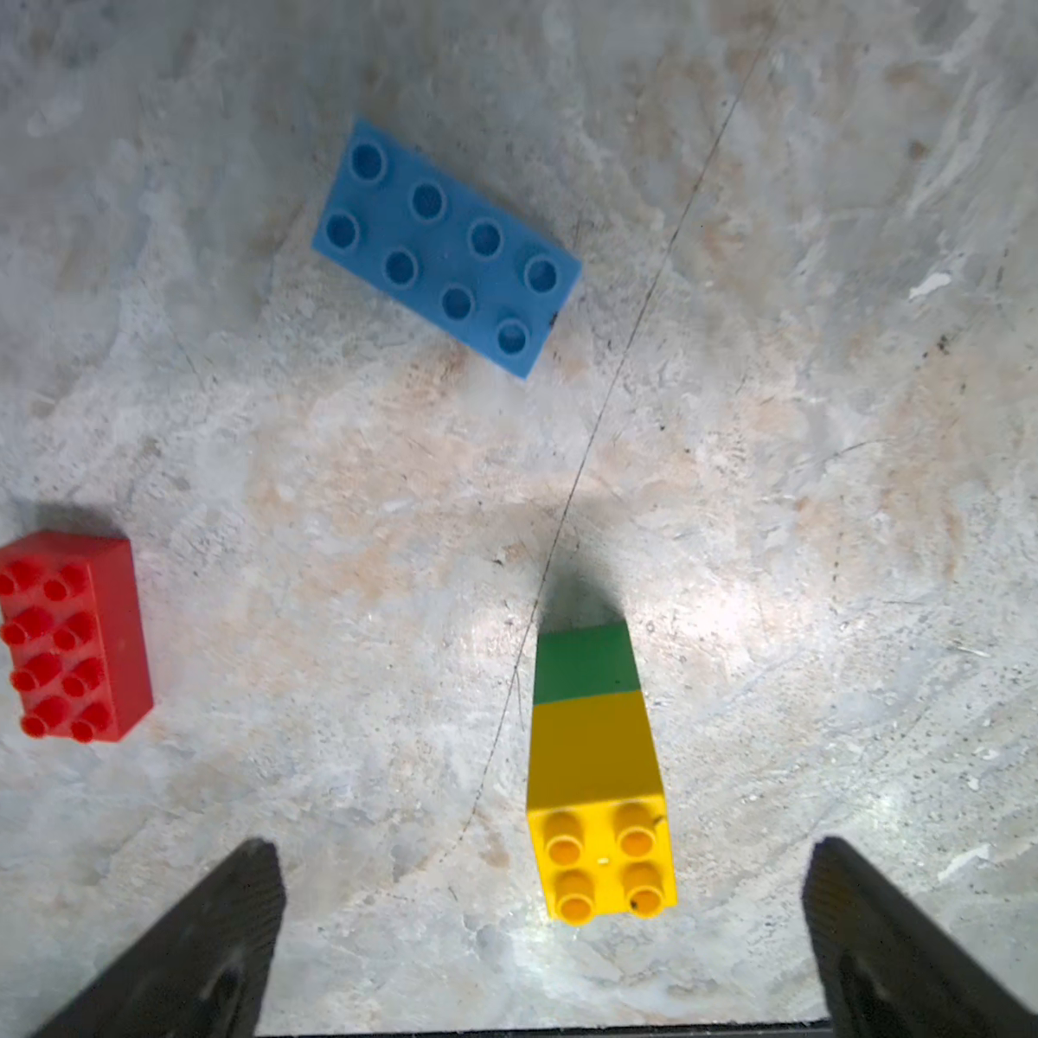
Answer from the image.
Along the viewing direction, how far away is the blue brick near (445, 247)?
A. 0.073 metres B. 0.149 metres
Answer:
B
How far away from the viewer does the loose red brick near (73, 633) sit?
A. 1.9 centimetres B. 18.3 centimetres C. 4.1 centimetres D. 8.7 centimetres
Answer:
B
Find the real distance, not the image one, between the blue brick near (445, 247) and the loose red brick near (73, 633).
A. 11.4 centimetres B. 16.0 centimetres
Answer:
B
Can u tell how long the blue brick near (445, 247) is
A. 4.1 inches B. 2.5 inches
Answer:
B
